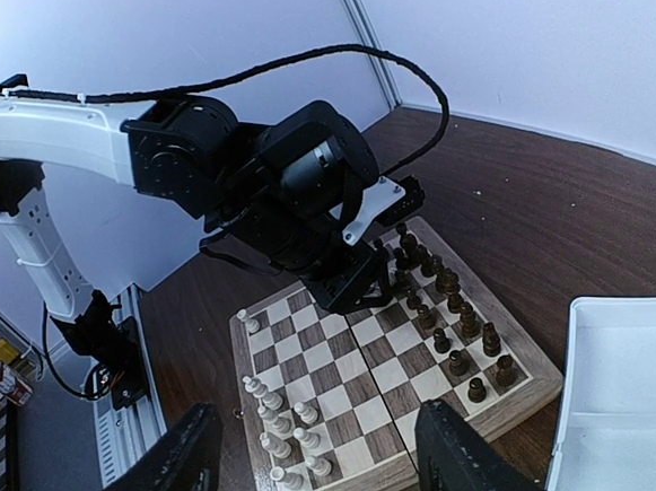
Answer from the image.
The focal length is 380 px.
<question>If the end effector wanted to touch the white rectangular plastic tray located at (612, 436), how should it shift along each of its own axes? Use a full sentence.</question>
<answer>To bring the fingertips to the white rectangular plastic tray located at (612, 436), the gripper must move 0.239 meters right, 0.156 meters down and 0.057 meters forward.</answer>
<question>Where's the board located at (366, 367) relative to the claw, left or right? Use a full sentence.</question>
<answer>With respect to the fingers, the board located at (366, 367) is located on the right.</answer>
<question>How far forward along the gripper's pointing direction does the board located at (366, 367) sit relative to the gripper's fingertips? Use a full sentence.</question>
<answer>The approach depth from the fingertips to the board located at (366, 367) is about 0.202 meters.</answer>
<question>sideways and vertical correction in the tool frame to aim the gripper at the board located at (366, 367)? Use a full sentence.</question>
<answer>To center the board located at (366, 367) on the tool axis, the gripper moves 0.050 meters right and 0.187 meters down.</answer>
